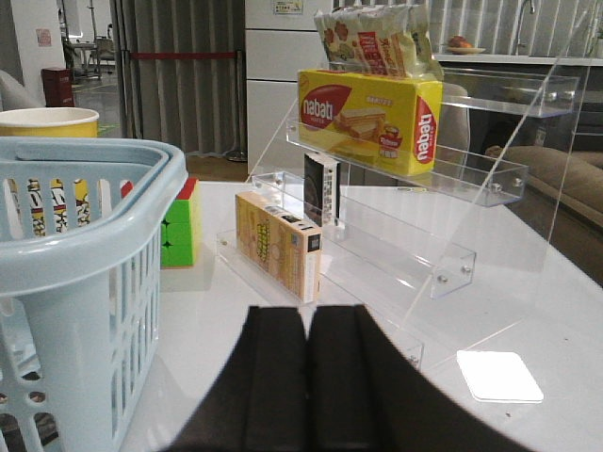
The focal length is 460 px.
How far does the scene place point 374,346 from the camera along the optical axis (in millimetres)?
93

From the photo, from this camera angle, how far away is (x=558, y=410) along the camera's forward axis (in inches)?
14.60

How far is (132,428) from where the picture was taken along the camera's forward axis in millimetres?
343

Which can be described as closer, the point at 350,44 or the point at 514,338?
the point at 514,338

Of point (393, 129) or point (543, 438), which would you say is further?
point (393, 129)

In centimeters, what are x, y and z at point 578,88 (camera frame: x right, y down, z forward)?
(23.9, -10.8, 40.0)

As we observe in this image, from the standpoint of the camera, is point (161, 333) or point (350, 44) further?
point (350, 44)

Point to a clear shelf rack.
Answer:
[433, 217]

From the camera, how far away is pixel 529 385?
39.6 cm

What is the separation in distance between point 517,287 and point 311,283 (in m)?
0.255

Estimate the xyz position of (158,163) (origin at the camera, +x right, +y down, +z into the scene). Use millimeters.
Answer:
(-101, -38, 338)

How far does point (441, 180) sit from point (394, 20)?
17.0 cm

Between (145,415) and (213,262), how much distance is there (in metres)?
0.257

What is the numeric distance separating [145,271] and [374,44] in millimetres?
345

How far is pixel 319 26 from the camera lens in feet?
1.872

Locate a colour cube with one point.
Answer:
[180,227]

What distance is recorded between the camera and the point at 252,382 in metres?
0.084

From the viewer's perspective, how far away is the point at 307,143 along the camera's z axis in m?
0.587

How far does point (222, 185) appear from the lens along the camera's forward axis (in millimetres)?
897
